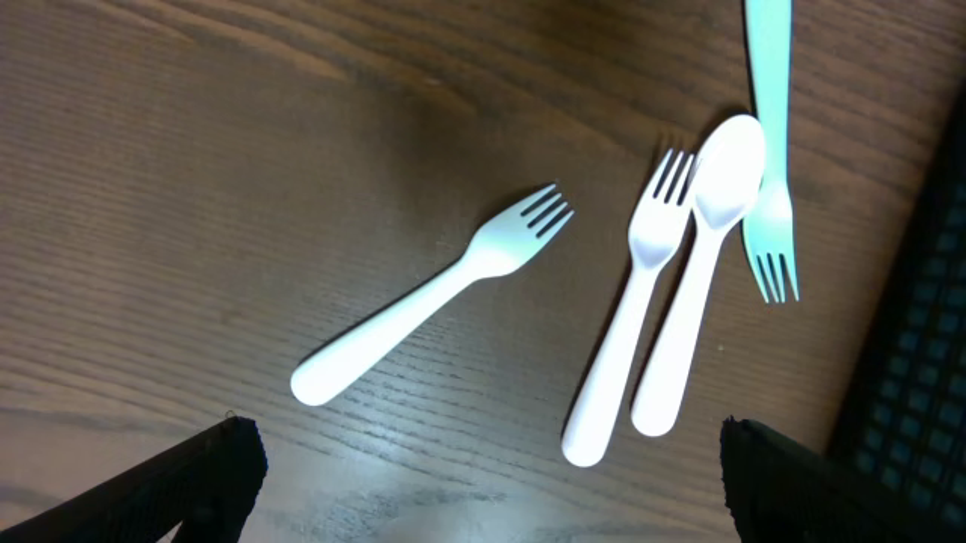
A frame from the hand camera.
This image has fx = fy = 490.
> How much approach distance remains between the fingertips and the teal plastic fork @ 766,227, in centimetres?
15.4 centimetres.
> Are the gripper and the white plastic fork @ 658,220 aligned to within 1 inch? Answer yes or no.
No.
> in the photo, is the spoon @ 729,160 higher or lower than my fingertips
Higher.
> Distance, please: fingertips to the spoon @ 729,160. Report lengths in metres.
0.199 metres.
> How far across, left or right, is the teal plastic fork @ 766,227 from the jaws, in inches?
5.4 inches to the right.
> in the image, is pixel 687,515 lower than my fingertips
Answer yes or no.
Yes.
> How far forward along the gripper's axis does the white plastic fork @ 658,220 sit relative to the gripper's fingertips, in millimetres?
153 millimetres.
